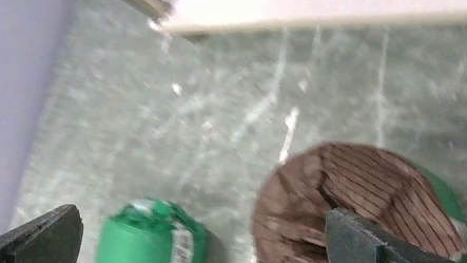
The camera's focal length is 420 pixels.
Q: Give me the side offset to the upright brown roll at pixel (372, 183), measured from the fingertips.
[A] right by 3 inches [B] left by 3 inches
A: A
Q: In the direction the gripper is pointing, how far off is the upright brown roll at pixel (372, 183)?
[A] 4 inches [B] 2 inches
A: B
